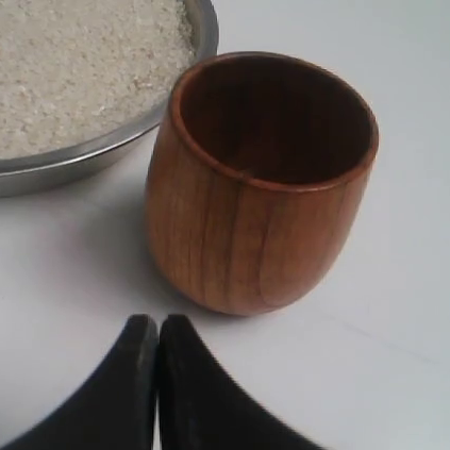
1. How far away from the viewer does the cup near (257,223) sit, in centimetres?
15.5cm.
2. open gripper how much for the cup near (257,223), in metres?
0.068m.
